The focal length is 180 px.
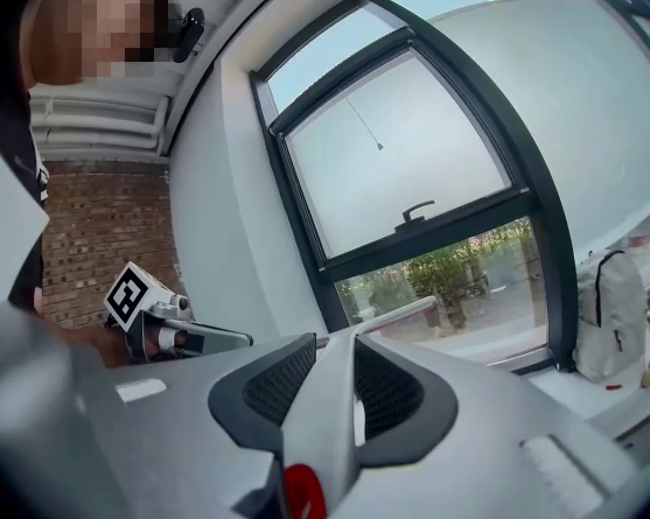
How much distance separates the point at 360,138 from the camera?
67.2 cm

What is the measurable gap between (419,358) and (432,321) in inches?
29.98

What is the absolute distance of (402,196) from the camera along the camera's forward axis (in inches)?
24.52

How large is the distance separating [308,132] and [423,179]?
650 mm

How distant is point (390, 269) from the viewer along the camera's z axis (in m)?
0.725

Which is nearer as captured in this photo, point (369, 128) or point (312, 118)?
point (369, 128)

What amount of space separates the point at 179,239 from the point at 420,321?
1.693 m

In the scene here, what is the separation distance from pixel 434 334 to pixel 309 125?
1212 mm

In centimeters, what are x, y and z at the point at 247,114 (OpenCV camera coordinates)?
(-45.7, -81.8, 78.7)

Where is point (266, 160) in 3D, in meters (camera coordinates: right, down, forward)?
(-0.309, -0.510, 0.816)

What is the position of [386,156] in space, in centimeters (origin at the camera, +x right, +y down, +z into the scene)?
(25.0, -42.1, 62.7)

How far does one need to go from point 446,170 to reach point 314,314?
30.70 inches

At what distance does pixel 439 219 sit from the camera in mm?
519

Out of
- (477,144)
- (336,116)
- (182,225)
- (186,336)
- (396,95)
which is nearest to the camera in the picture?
(186,336)

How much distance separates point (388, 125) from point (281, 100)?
78.2 centimetres

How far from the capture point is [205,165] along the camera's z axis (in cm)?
75.8

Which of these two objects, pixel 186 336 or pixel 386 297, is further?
pixel 386 297

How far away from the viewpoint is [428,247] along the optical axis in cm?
54.9

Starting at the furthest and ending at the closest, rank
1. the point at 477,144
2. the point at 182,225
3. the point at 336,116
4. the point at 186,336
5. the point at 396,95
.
the point at 182,225 → the point at 336,116 → the point at 396,95 → the point at 477,144 → the point at 186,336

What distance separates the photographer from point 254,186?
2.316ft

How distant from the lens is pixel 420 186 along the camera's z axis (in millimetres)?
576

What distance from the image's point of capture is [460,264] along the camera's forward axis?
0.568 m

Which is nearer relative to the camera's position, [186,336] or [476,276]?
[186,336]
